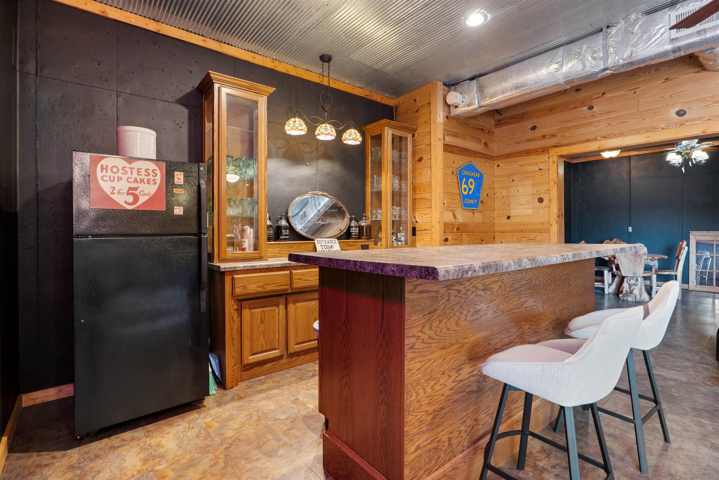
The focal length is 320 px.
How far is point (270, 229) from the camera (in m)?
3.058
